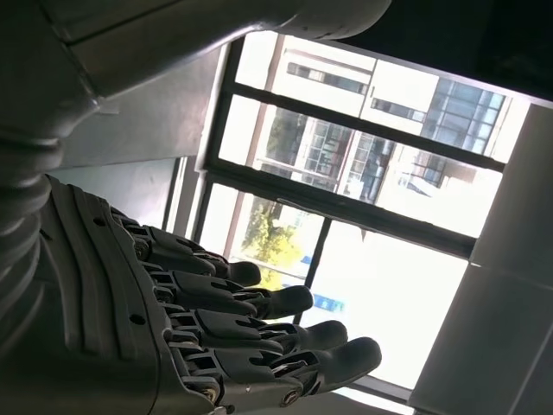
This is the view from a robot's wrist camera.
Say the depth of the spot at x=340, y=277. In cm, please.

about 302.3 cm

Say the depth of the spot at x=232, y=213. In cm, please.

about 319.7 cm

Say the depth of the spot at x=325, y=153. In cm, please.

about 296.9 cm

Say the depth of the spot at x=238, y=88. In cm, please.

about 296.0 cm

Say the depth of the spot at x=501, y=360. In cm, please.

about 258.1 cm

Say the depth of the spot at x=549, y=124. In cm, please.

about 225.1 cm

